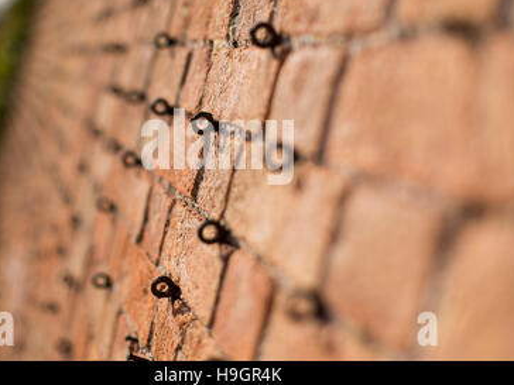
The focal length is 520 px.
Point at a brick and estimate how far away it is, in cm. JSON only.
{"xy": [383, 263], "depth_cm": 23.9}
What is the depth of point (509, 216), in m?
0.205
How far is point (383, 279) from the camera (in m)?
0.238
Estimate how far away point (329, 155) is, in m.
0.272
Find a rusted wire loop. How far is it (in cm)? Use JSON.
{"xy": [307, 306], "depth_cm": 26.5}
